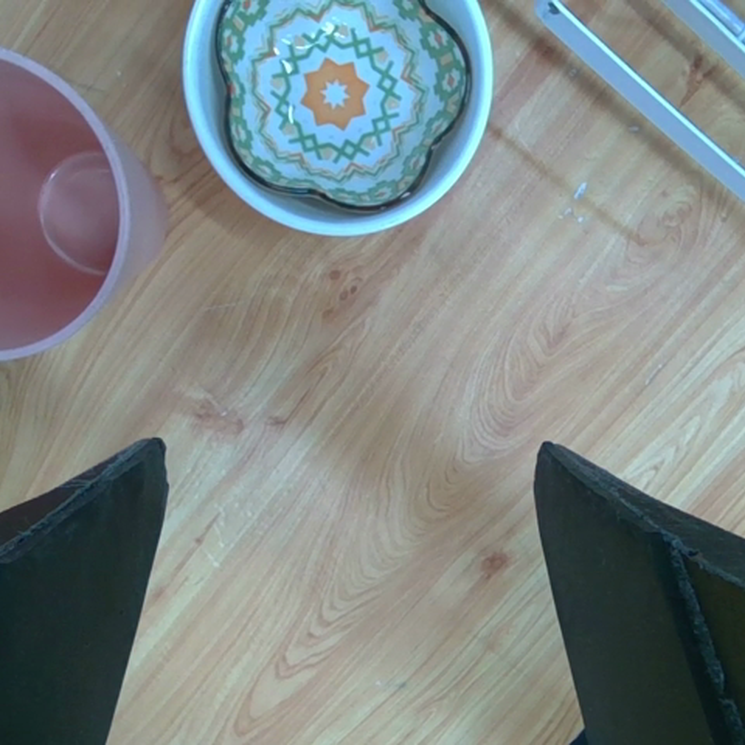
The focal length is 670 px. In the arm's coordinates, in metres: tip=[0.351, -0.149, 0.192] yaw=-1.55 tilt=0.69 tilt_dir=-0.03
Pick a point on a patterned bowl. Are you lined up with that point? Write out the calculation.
Patterned bowl: at (342, 69)
Where the gripper would land if lowered straight down: (336, 344)
Offset right in the image ≈ 0.001 m
Offset up in the image ≈ 0.123 m
Image right, in the arm's axes = (cos(yaw), sin(yaw)) = (cos(-1.55), sin(-1.55)) = (0.021, -1.000)
Image up, in the arm's axes = (-sin(yaw), cos(yaw)) = (1.000, 0.021)
Move = offset right × image right + offset up × image up = 0.001 × (0.021, -1.000) + 0.123 × (1.000, 0.021) = (0.123, 0.002) m
Goal = tip + move = (0.351, -0.149) + (0.123, 0.002) = (0.474, -0.147) m
Distance to move = √(0.123² + 0.002²) = 0.123 m
Lined up (within 0.02 m)? 0.123 ≥ 0.02, so no
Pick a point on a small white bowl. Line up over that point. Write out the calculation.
Small white bowl: at (300, 213)
Where the gripper would land if lowered straight down: (336, 344)
Offset right in the image ≈ -0.016 m
Offset up in the image ≈ 0.060 m
Image right, in the arm's axes = (cos(yaw), sin(yaw)) = (cos(-1.55), sin(-1.55)) = (0.021, -1.000)
Image up, in the arm's axes = (-sin(yaw), cos(yaw)) = (1.000, 0.021)
Move = offset right × image right + offset up × image up = -0.016 × (0.021, -1.000) + 0.060 × (1.000, 0.021) = (0.060, 0.017) m
Goal = tip + move = (0.351, -0.149) + (0.060, 0.017) = (0.411, -0.132) m
Distance to move = √(0.060² + 0.017²) = 0.062 m
Already lined up (within 0.02 m)? 0.062 ≥ 0.02, so no
